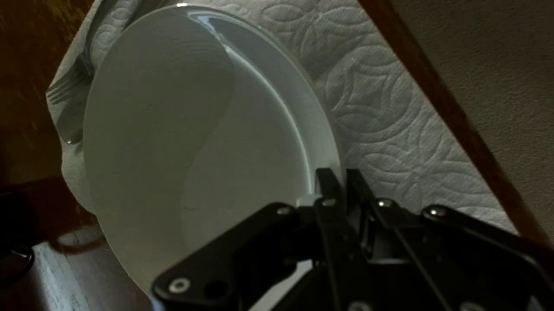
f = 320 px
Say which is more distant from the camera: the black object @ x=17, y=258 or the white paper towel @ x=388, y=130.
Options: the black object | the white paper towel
the black object
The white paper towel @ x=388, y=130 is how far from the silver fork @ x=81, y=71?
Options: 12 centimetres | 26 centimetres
26 centimetres
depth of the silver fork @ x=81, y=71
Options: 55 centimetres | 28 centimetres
28 centimetres
